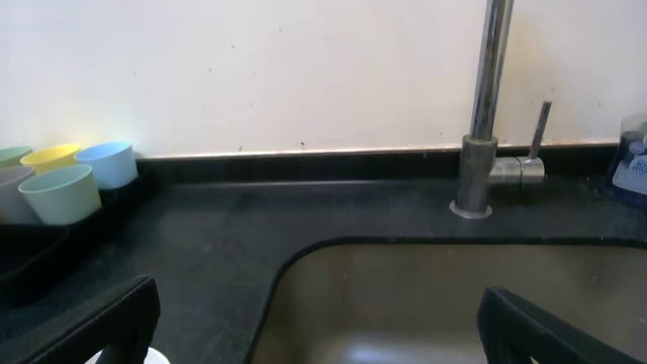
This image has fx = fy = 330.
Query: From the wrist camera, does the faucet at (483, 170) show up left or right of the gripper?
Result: right
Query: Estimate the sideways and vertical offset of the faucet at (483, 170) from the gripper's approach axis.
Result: 17.6 cm to the right, 8.6 cm down
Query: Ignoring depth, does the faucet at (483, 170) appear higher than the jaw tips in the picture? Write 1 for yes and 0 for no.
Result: 1
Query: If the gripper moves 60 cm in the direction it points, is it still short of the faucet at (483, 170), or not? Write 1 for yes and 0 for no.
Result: 0
